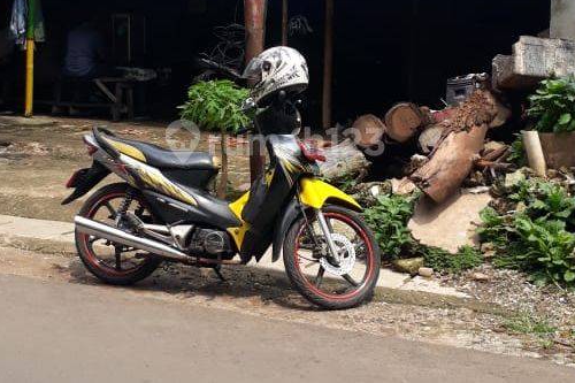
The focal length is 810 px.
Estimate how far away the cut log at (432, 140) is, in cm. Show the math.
Edges: (441, 123), (421, 151)
Actual span: about 34.1 cm
Span in pixels = sqrt((441 - 421)^2 + (151 - 123)^2) = 34 px
Depth = focal length * actual span / span in pixels = 810 * 34.1 / 34 = 812.4 cm
